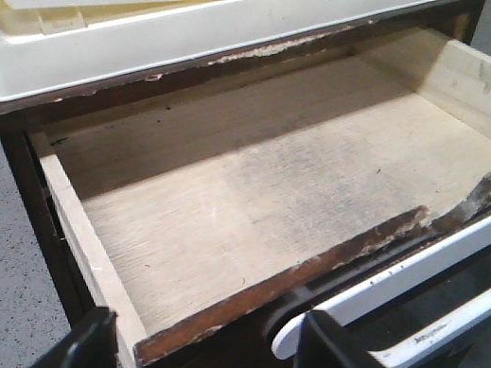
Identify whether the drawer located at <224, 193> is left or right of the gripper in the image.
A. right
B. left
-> A
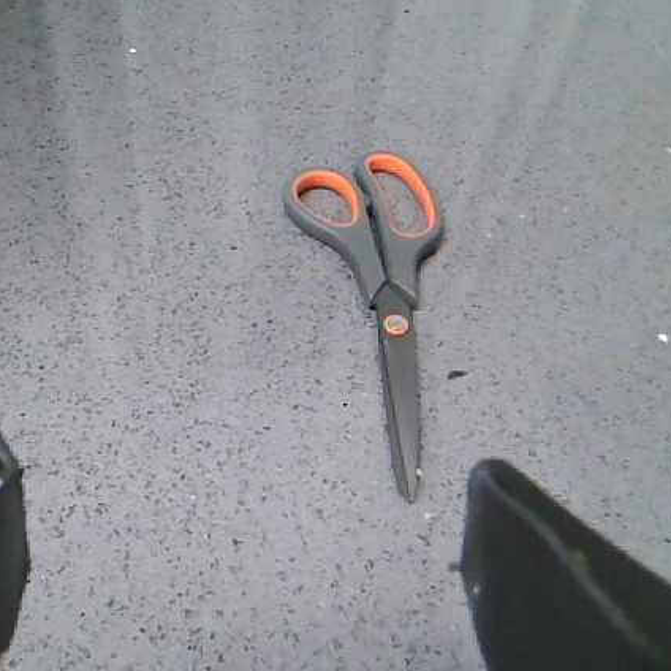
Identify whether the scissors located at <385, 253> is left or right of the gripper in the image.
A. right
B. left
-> A
